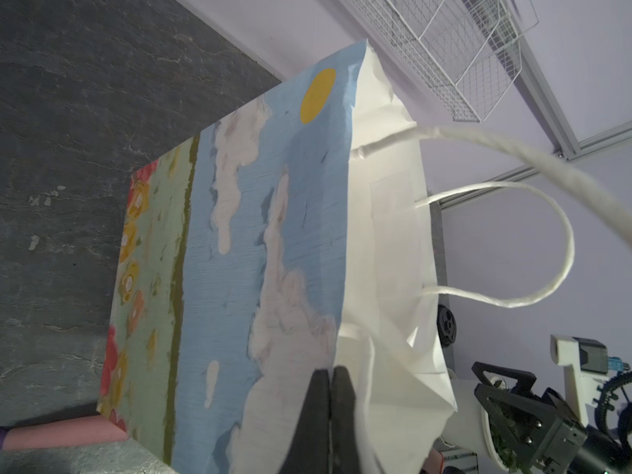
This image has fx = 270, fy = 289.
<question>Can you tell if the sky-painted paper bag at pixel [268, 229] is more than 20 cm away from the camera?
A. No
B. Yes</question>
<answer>A</answer>
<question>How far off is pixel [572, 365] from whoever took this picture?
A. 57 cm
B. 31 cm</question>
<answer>B</answer>
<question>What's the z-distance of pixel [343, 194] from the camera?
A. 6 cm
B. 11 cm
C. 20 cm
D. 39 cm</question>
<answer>B</answer>
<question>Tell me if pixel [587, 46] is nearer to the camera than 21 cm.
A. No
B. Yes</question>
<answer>A</answer>
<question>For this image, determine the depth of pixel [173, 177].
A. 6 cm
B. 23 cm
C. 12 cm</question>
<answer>B</answer>
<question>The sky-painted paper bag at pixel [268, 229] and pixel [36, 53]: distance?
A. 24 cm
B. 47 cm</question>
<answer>B</answer>
